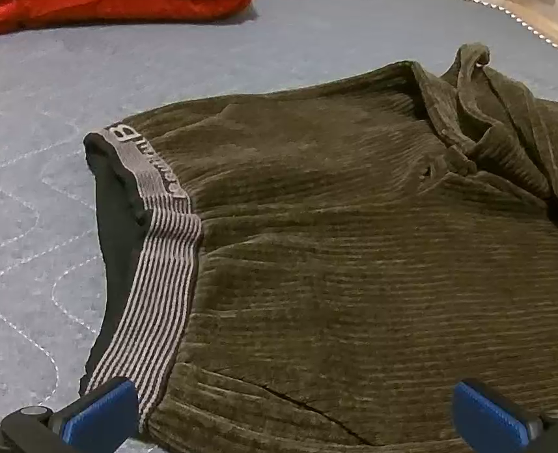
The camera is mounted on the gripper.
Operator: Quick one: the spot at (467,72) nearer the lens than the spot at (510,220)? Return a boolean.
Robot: False
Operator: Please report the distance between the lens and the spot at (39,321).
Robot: Close to 28.0 centimeters.
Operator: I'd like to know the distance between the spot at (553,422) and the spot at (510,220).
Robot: Looks like 30.9 centimeters.
